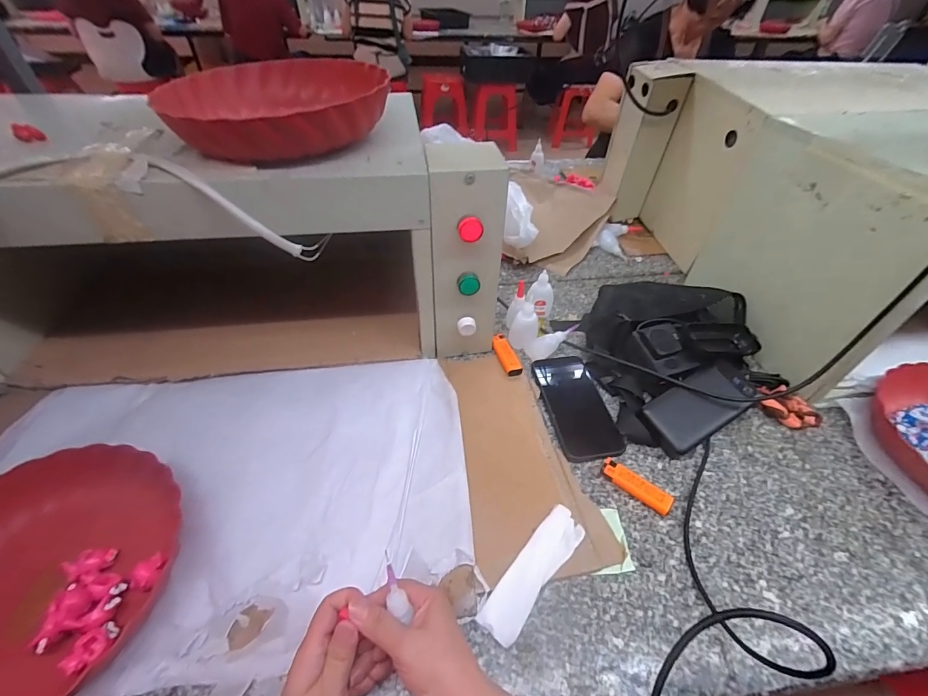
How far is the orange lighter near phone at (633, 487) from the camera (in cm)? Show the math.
Edges: (603, 465), (671, 508)
Real size across the view: about 9.2 cm
Apparent size = sqrt((671 - 603)^2 + (508 - 465)^2) = 80 px
Focal length: about 390 px
Depth = focal length * real size / apparent size = 390 * 9.2 / 80 = 44.8 cm
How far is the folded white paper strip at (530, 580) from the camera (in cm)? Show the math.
Edges: (571, 512), (490, 634)
Real size across the view: about 14.4 cm
Apparent size = sqrt((571 - 490)^2 + (634 - 512)^2) = 146 px
Depth = focal length * real size / apparent size = 390 * 14.4 / 146 = 38.5 cm
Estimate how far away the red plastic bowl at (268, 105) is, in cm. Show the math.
Edges: (148, 105), (390, 83)
Real size across the view: about 26.8 cm
Apparent size = sqrt((390 - 148)^2 + (105 - 83)^2) = 243 px
Depth = focal length * real size / apparent size = 390 * 26.8 / 243 = 43.0 cm
